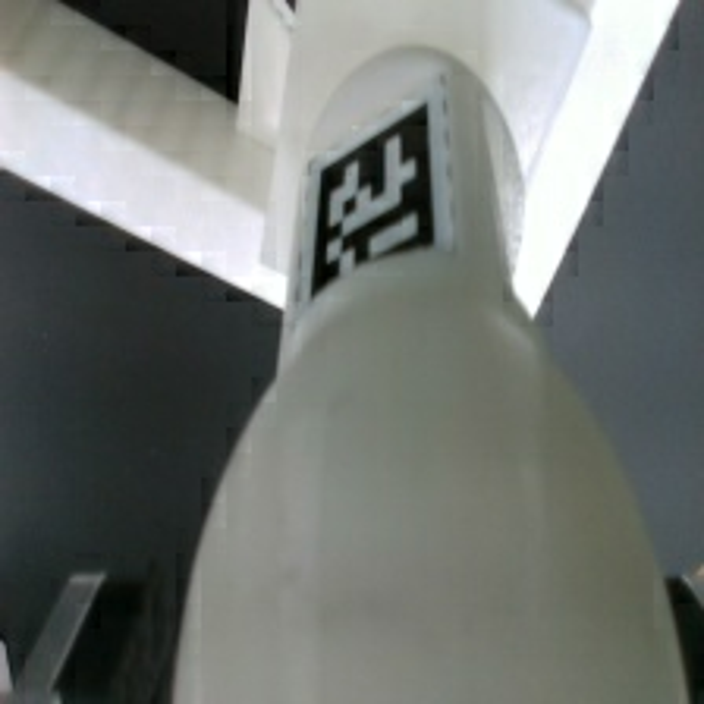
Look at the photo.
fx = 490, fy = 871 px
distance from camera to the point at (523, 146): 10.9 centimetres
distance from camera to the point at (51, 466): 25.6 centimetres
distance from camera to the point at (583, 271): 19.9 centimetres
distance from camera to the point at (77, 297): 21.2 centimetres
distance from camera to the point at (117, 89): 15.6 centimetres
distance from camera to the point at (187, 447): 24.6 centimetres
